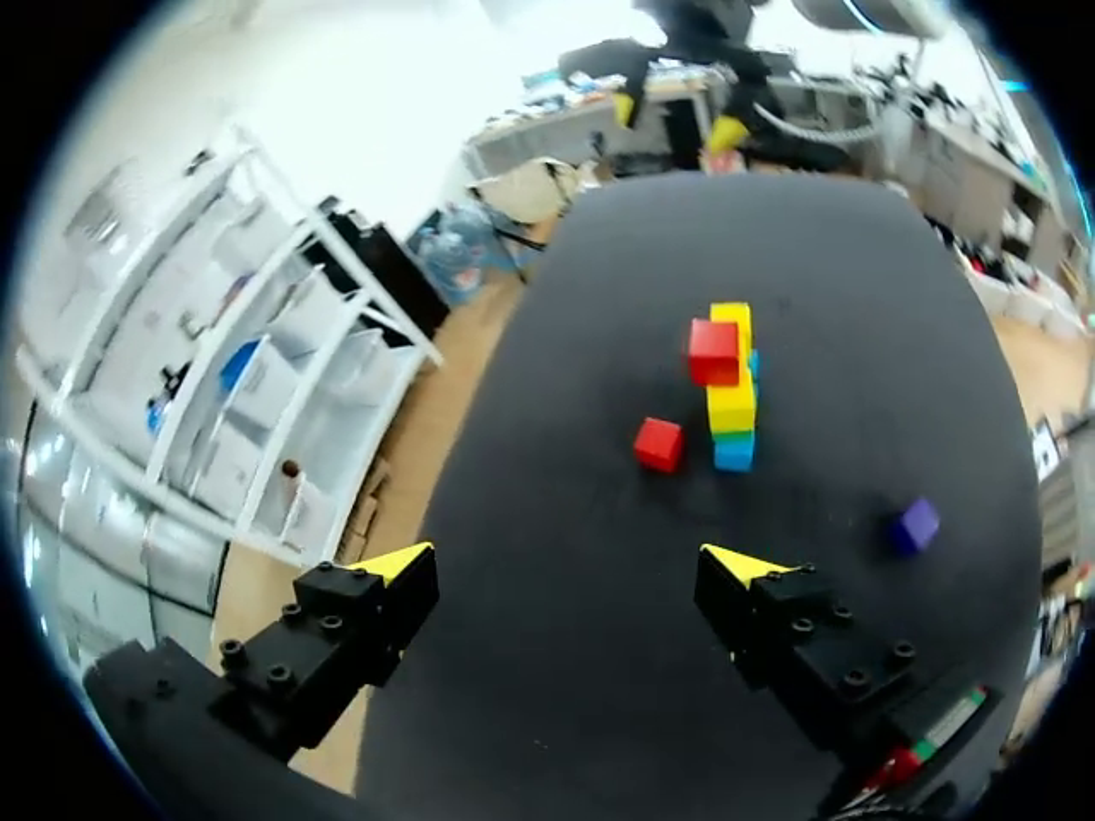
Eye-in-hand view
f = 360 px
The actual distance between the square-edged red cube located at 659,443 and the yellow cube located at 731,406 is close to 8 cm.
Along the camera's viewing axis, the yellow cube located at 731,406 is 20 cm out.
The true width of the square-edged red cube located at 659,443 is 4 cm.
